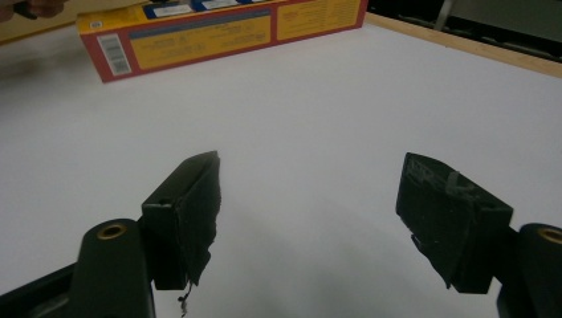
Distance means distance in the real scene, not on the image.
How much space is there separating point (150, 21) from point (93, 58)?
0.067 m

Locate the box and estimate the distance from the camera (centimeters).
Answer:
(219,29), 32.1 centimeters

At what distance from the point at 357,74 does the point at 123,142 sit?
0.806ft

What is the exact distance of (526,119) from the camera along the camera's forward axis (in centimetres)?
27.4

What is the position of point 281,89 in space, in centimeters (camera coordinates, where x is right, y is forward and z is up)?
(0.1, 29.9, 7.2)

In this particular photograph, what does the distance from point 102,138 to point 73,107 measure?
61 millimetres

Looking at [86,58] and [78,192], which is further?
[86,58]

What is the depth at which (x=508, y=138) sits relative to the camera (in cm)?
25.5

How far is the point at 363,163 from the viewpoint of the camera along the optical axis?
0.230 metres

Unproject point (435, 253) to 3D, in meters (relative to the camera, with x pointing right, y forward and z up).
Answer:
(0.044, 0.082, -0.027)

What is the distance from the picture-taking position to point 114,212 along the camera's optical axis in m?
0.194

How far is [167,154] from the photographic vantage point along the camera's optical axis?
9.15 inches

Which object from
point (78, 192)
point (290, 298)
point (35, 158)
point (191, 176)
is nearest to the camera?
point (191, 176)

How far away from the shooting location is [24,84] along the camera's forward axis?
0.296m

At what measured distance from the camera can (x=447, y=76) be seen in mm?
325

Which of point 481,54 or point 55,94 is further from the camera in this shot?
point 481,54

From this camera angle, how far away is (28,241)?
0.585ft

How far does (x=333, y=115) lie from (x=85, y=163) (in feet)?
0.696
